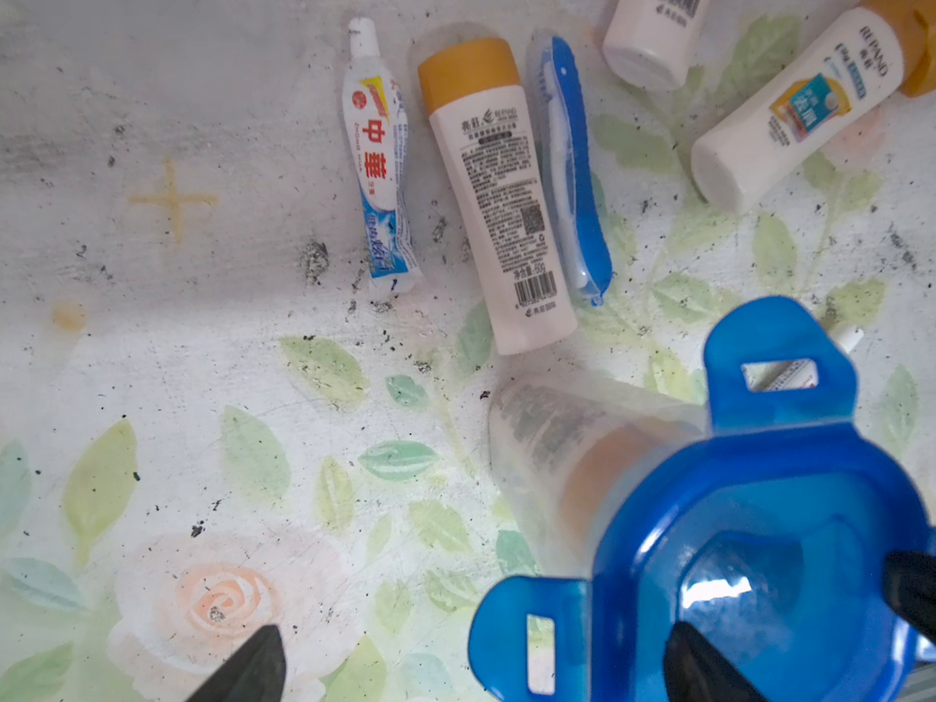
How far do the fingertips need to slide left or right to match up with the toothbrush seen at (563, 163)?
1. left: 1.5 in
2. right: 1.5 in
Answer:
2. right: 1.5 in
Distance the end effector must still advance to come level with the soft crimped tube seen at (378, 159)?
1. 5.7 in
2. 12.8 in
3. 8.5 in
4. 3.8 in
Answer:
1. 5.7 in
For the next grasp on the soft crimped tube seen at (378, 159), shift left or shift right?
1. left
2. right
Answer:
1. left
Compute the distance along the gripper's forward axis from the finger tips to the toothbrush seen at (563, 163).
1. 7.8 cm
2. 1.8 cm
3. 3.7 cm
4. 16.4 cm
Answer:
4. 16.4 cm
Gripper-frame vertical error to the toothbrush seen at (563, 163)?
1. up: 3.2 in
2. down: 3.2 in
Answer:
1. up: 3.2 in
